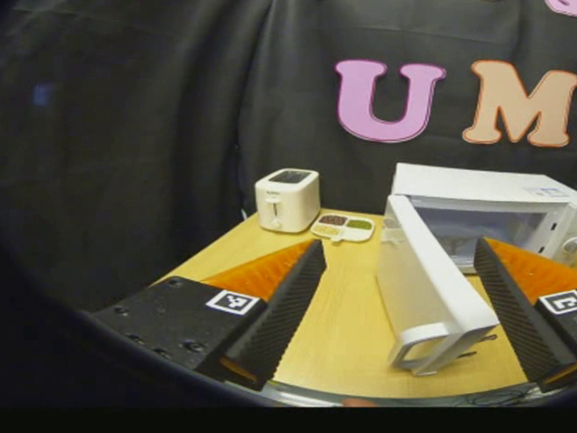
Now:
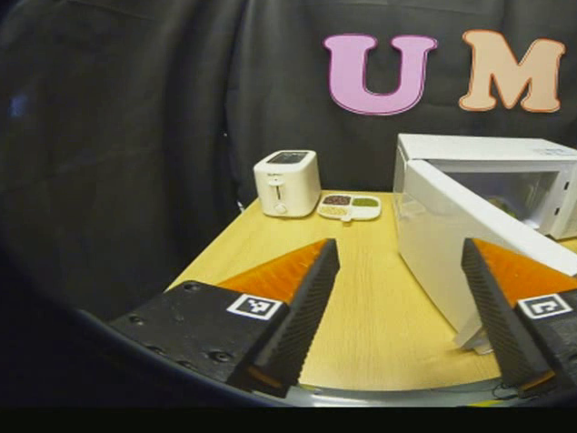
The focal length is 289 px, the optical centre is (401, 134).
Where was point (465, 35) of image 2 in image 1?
[475, 65]
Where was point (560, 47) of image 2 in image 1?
[574, 79]
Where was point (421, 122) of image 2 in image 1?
[423, 151]
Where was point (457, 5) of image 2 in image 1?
[470, 32]
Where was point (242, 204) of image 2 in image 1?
[245, 213]
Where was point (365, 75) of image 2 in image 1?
[373, 101]
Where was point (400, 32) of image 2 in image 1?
[410, 59]
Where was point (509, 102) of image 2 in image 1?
[515, 136]
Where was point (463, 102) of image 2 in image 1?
[467, 134]
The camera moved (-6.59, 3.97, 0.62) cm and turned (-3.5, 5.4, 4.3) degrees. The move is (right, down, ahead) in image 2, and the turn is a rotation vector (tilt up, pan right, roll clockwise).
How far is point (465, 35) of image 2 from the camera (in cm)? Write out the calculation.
Match in image 1: (475, 65)
Lens distortion: too large to triangulate
Depth by eye ≈ 76.7 cm
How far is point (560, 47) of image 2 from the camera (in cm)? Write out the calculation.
Match in image 1: (574, 79)
Lens distortion: too large to triangulate
Depth by eye ≈ 78.9 cm
